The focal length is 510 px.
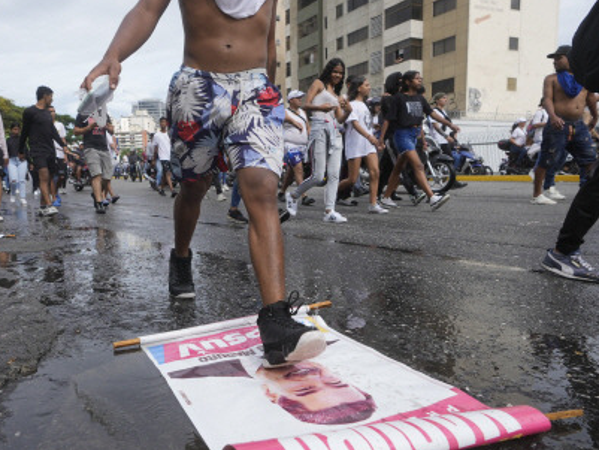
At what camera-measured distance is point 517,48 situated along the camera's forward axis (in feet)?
133

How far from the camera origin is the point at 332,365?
65.4 inches

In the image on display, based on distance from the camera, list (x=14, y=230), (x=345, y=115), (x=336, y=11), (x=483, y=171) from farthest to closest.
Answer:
(x=336, y=11)
(x=483, y=171)
(x=345, y=115)
(x=14, y=230)

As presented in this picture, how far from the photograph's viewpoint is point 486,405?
1423 mm

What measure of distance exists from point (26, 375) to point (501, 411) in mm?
1384

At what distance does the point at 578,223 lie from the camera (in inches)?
116

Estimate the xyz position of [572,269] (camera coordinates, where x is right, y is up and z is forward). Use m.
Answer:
(1.49, -0.24, 2.99)

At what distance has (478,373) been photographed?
1.66 meters

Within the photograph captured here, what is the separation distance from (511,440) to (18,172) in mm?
10891

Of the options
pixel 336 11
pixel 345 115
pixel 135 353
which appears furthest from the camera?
pixel 336 11

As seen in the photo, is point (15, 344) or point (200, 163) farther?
point (200, 163)

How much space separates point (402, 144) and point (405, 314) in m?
4.97

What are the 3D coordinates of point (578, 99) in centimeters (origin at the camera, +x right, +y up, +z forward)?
(330, 150, 647)

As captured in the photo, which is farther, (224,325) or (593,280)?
(593,280)

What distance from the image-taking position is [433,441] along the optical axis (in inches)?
45.9

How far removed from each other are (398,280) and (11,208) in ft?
27.8

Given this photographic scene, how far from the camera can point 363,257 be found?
145 inches

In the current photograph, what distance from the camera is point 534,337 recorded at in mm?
2021

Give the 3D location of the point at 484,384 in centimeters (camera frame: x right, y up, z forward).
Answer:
(53, -47, 157)

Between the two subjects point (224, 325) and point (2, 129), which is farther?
point (2, 129)

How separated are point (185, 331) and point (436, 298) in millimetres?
1277

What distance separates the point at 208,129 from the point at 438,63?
4200 centimetres

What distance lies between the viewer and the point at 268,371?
5.32 feet
